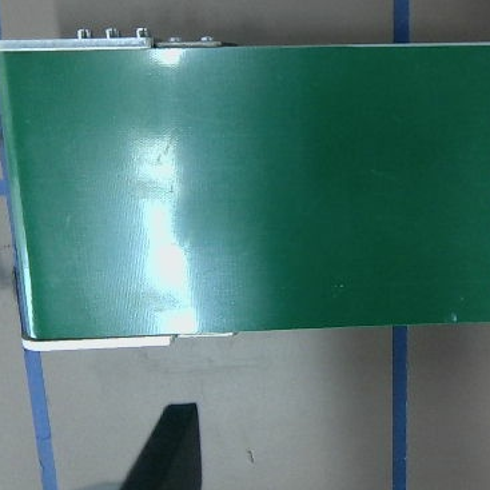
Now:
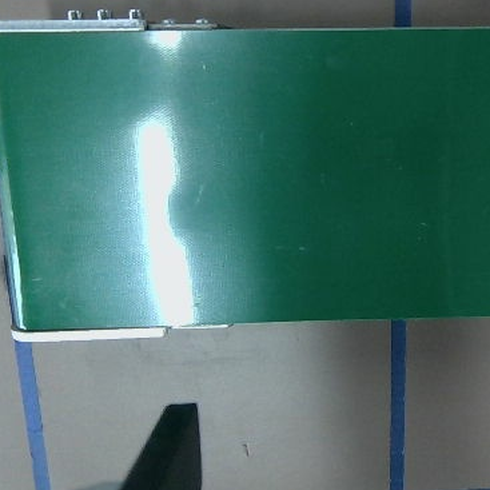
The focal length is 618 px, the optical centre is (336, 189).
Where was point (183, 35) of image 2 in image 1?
[189, 52]
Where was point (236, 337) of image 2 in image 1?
[241, 345]
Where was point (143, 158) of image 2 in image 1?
[150, 171]
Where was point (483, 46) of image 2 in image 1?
[479, 60]
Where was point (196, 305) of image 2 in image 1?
[201, 313]
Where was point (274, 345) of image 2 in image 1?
[278, 353]
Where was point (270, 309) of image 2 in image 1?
[273, 317]
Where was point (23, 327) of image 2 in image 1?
[33, 336]
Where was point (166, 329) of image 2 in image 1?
[172, 337]
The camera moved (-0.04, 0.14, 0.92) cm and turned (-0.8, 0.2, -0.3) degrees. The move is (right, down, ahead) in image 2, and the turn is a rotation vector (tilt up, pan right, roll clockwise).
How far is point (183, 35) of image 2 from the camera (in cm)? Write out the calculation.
Match in image 1: (189, 52)
Lens distortion: small
Corrected for the turn = (189, 52) rotated by (0.8, -0.2, 0.3) degrees = (187, 42)
Disparity in y = 42 - 35 = 7 px, too small to triangulate
Depth by eye ≈ 29.6 cm
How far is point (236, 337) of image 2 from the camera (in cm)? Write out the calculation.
Match in image 1: (241, 345)
Lens distortion: small
Corrected for the turn = (241, 345) rotated by (0.8, -0.2, 0.3) degrees = (238, 335)
Disparity in x = 238 - 236 = 2 px, too small to triangulate
Depth by eye ≈ 40.2 cm
